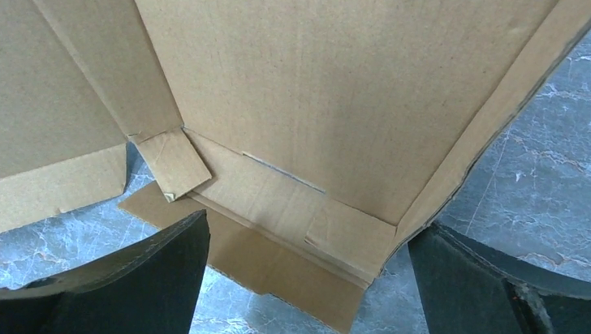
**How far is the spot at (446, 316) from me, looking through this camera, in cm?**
That's 10.3 cm.

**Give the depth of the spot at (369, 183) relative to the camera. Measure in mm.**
It's about 140 mm away.

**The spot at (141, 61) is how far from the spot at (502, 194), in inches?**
~7.0 in

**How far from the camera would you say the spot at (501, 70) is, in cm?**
Roughly 7.8 cm from the viewpoint.

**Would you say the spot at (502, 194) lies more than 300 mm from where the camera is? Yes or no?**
No.

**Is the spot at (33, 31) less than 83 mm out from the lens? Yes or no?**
No.

